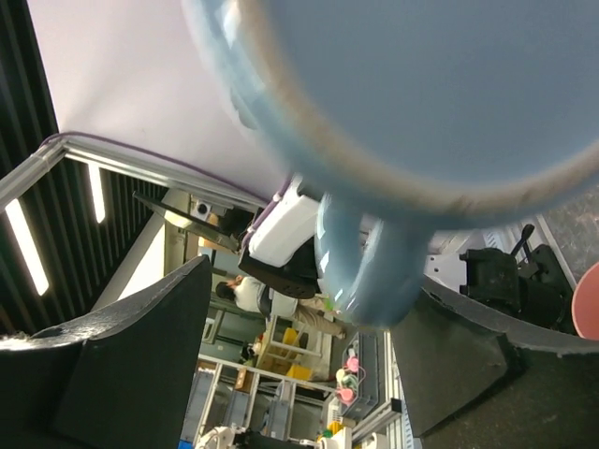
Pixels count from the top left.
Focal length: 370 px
I want to know how far the surface at column 435, row 427 is from the camera.
(A) 0.04 m (B) 0.09 m
Answer: B
The surface at column 238, row 326 vs the surface at column 243, row 57, which is nearer the lens?
(A) the surface at column 243, row 57 (B) the surface at column 238, row 326
Answer: A
How far apart, point to point, are the surface at column 241, row 390 and the surface at column 119, row 233?
(A) 2.15 m (B) 4.47 m
Answer: A
camera to the surface at column 250, row 424 distance pls
(A) 3.47 m (B) 2.09 m
Answer: A
i need the depth for the surface at column 241, row 390
(A) 2.21 m (B) 3.63 m
Answer: B
farther from camera: the surface at column 217, row 418 or the surface at column 119, row 233?
(A) the surface at column 119, row 233 (B) the surface at column 217, row 418
Answer: A
